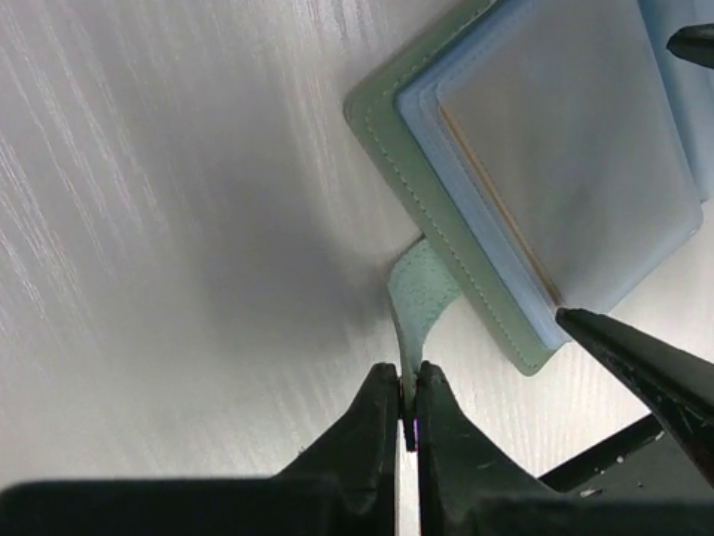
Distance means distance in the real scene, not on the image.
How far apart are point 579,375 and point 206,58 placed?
0.155m

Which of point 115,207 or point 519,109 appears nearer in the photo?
point 115,207

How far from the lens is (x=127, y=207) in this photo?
12.0 centimetres

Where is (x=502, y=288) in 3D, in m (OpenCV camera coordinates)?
(0.041, 0.006, 0.160)

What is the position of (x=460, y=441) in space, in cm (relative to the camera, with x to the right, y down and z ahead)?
(1.6, 2.7, 9.0)

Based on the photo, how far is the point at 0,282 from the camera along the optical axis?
0.115 m

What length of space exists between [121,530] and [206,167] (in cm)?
9.8

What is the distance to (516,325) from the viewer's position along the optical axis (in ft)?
0.548

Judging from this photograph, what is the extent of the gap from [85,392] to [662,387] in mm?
128

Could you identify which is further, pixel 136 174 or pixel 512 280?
pixel 512 280

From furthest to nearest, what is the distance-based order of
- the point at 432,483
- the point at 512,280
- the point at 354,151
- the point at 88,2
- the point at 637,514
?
the point at 512,280, the point at 354,151, the point at 88,2, the point at 432,483, the point at 637,514

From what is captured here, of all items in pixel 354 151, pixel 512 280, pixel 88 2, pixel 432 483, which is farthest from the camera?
pixel 512 280

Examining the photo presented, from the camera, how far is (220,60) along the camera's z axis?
0.385ft

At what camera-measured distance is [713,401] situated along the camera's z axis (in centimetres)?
11.9

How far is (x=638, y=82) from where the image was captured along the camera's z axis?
5.93 inches

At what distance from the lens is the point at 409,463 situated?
0.287 ft

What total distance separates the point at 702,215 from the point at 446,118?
0.106 m

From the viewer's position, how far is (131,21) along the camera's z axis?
10.9cm

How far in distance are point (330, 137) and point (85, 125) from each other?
0.158 feet

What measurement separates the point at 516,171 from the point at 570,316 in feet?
0.140

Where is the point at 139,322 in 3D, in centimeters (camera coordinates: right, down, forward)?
(-4.6, 1.2, 12.8)

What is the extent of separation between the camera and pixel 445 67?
131 millimetres
